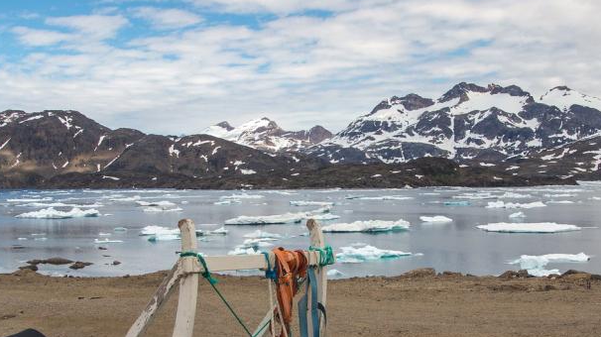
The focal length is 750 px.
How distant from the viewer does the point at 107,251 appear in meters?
34.5

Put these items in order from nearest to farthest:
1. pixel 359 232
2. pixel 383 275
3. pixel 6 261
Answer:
pixel 383 275 → pixel 6 261 → pixel 359 232

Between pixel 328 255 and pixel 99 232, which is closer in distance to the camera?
pixel 328 255

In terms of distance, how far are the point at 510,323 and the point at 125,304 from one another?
7199mm

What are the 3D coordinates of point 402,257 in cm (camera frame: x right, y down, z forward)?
(412, 361, 3008)

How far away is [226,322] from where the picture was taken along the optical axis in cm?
1219

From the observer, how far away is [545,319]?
11.8m

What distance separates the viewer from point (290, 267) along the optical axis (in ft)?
15.6

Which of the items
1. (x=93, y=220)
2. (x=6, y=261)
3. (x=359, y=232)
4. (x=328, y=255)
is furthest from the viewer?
(x=93, y=220)

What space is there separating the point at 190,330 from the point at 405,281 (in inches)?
571

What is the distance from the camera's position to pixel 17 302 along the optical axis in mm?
14616

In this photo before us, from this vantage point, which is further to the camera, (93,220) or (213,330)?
(93,220)

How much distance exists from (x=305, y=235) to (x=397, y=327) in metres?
32.0

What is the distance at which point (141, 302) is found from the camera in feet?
47.7

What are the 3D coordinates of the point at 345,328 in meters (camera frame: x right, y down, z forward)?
(0.71, 2.51, 11.54)

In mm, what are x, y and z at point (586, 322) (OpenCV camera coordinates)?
(4377, 2362, 11301)

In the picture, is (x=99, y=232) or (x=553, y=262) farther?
(x=99, y=232)

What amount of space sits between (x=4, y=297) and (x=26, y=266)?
43.1 ft

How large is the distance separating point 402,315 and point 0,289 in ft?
32.9

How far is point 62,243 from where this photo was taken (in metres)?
39.4

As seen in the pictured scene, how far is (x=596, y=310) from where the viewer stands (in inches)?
497

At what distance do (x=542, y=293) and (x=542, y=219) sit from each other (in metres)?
42.6

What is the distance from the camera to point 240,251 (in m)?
31.4
